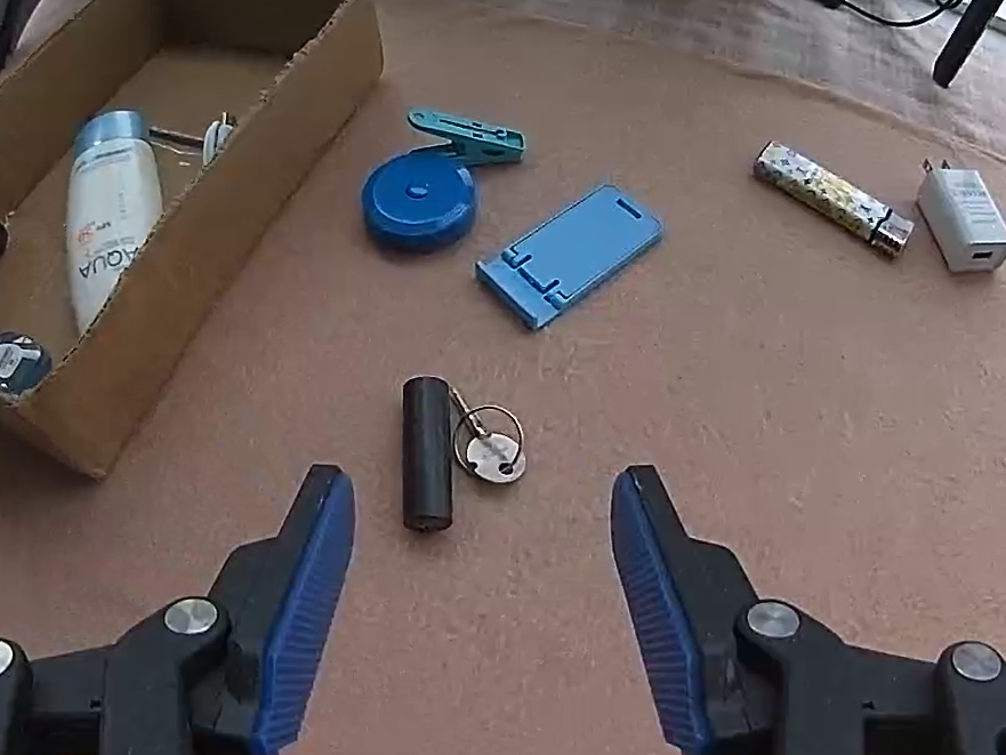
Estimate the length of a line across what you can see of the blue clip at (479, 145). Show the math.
True size ≈ 5.3 cm
Endpoints: (412, 128), (523, 156)
Apparent size = √((523 - 412)² + (156 - 128)²) = 114 px
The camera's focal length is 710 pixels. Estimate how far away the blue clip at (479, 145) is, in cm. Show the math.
Distance = focal length × true size / apparent size = 710 × 5.3 / 114 = 33.0 cm
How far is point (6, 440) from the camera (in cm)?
25.1
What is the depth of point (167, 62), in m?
0.385
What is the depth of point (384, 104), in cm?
35.5
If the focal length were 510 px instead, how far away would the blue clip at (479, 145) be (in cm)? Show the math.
Distance = focal length × true size / apparent size = 510 × 5.3 / 114 = 23.7 cm
